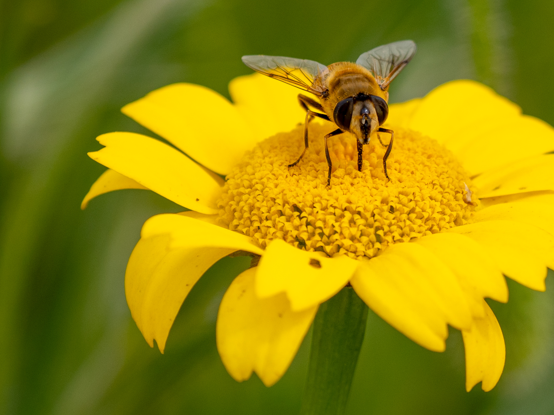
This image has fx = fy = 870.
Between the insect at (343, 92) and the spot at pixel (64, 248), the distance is 0.04 meters.
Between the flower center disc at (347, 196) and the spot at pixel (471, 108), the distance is 0.02 meters.
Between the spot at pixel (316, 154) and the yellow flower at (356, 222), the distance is 0.01 meters.
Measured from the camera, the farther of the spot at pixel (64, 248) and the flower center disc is the spot at pixel (64, 248).
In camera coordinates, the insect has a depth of 0.07 meters.
